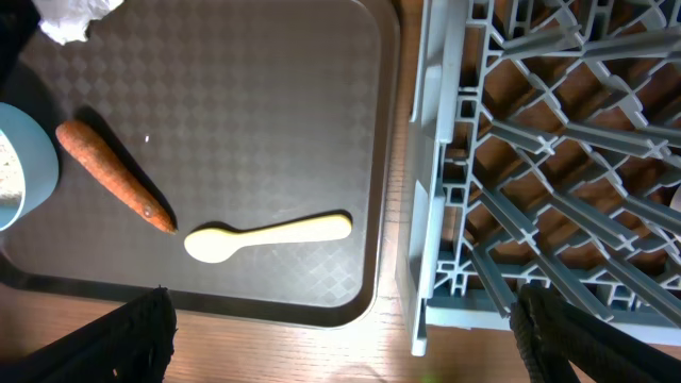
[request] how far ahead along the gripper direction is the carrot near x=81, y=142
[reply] 0.202 m
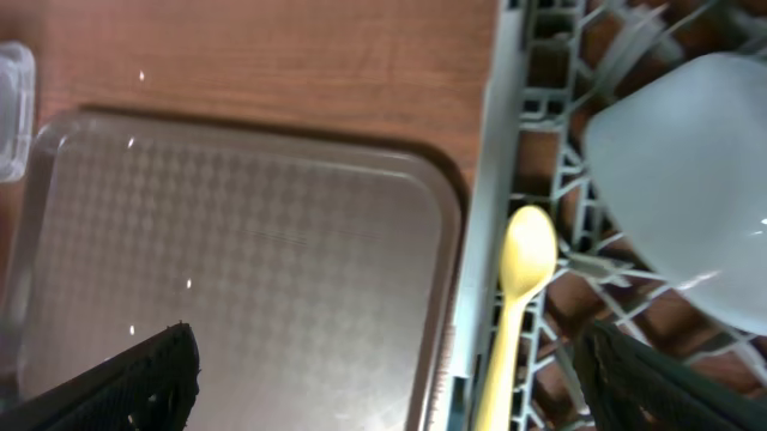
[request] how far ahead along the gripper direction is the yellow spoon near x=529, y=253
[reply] 0.122 m
